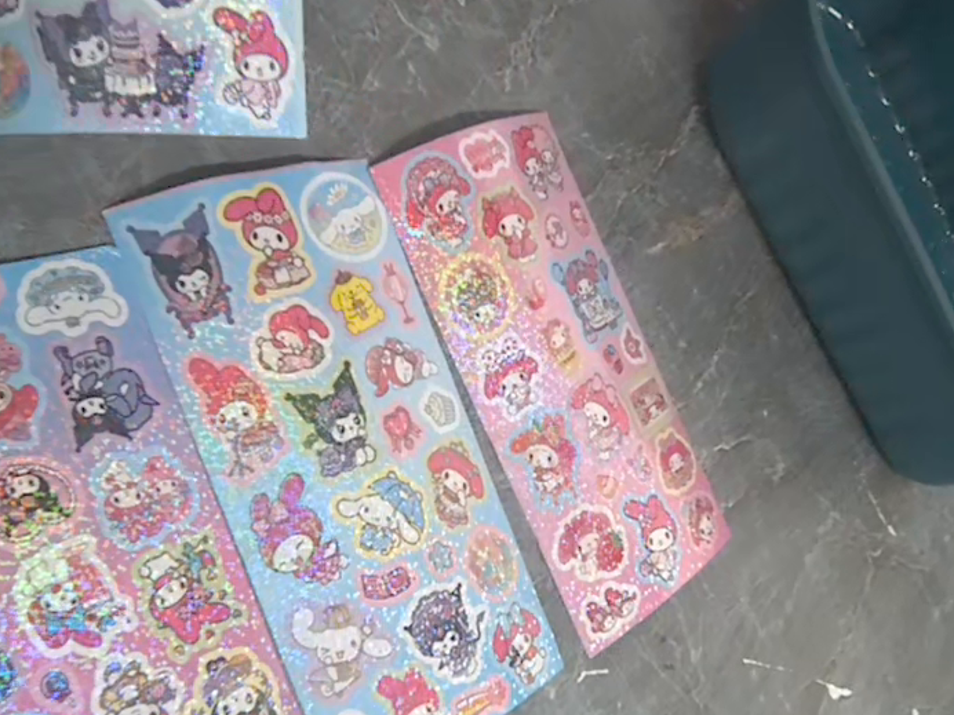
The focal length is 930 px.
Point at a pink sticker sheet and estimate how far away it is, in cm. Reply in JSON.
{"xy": [524, 295], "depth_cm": 31.8}
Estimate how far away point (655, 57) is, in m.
0.393
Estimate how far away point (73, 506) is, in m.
0.229
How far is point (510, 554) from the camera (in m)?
0.305
